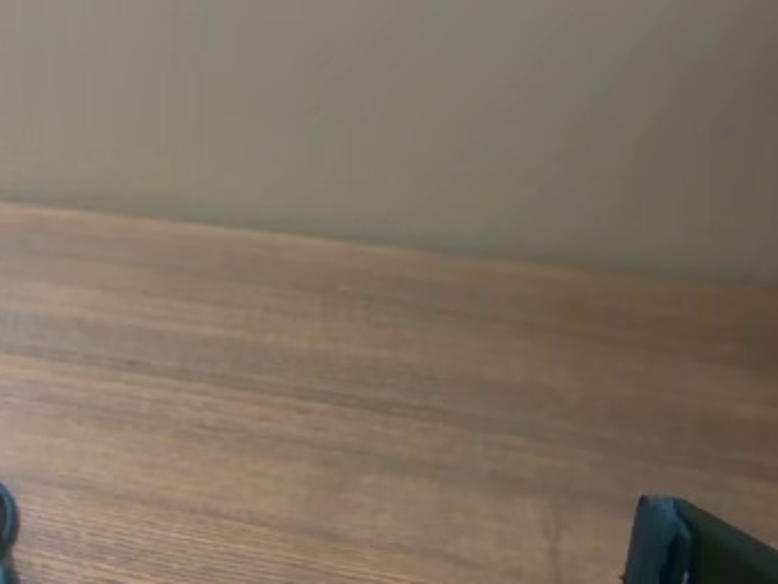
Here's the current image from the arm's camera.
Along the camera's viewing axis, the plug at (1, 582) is 29 cm out.
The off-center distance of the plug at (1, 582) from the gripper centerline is 11 cm to the left.
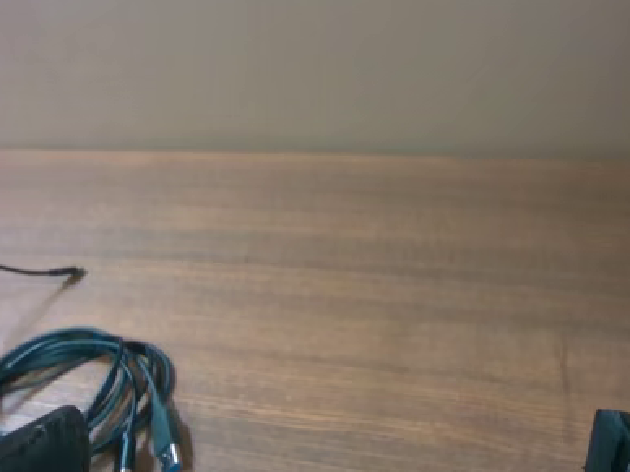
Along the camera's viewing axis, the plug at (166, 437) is 28 cm out.
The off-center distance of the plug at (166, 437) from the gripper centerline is 10 cm to the left.
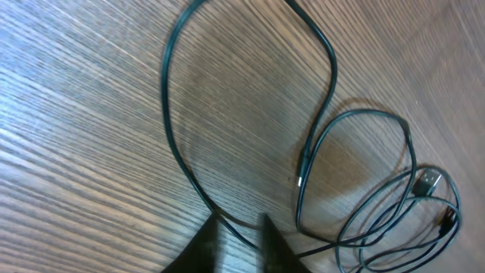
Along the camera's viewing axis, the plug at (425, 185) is 25 cm out.
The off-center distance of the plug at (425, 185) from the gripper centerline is 19 cm to the right.
